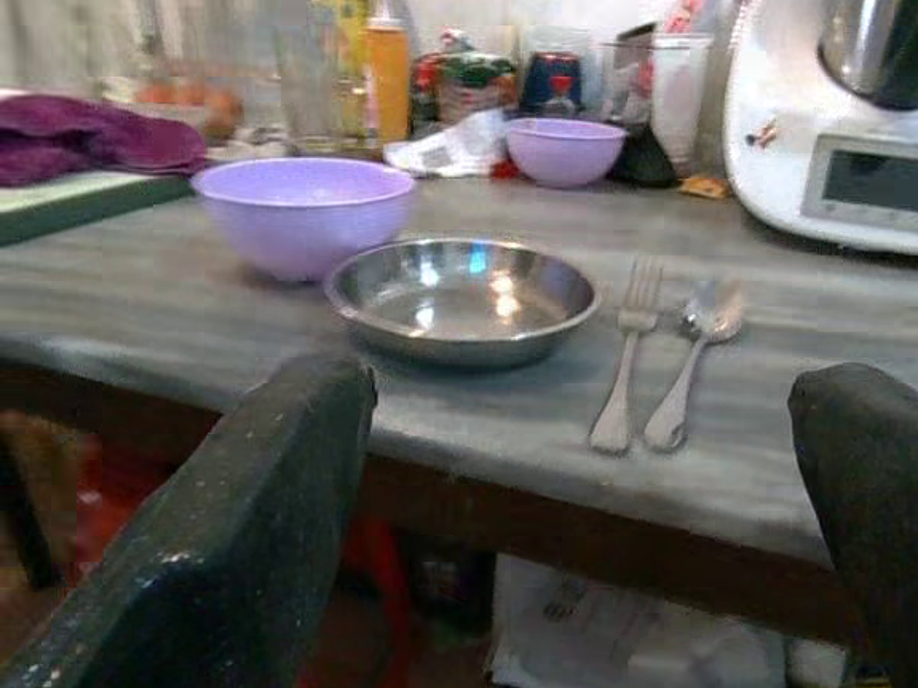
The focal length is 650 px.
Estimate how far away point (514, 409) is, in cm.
31.9
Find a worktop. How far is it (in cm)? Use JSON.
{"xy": [192, 320], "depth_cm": 38.5}
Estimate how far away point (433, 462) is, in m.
0.305
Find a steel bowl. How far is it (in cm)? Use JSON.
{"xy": [462, 300], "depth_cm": 40.7}
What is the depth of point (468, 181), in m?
0.764
